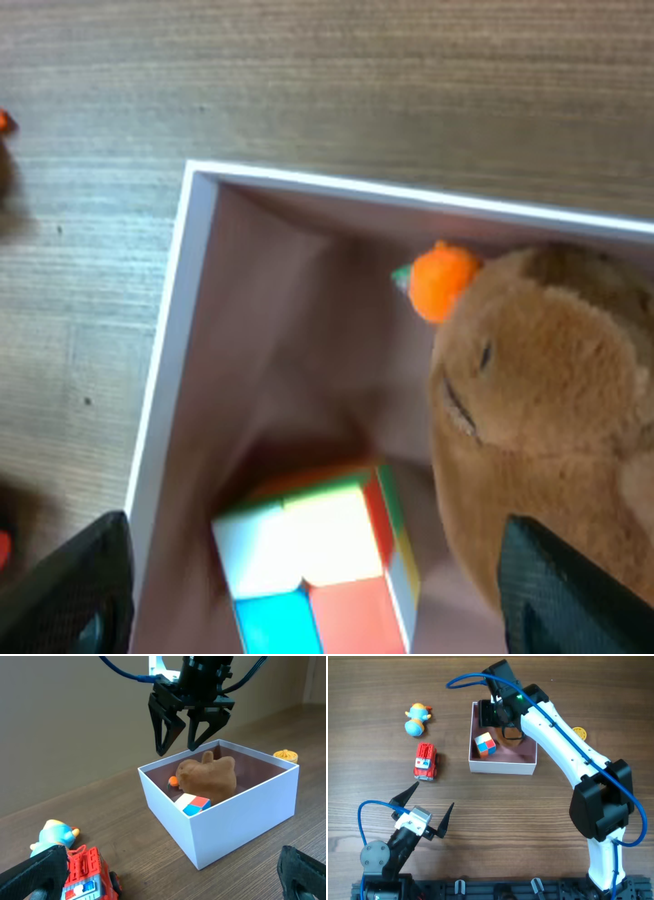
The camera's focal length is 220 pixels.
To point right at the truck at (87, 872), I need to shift ninety-four millimetres to the left and one hundred twenty-seven millimetres down.
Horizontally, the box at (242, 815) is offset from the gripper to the right.
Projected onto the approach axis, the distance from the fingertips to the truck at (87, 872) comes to one hundred millimetres.
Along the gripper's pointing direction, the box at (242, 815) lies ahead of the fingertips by one hundred sixty-nine millimetres.
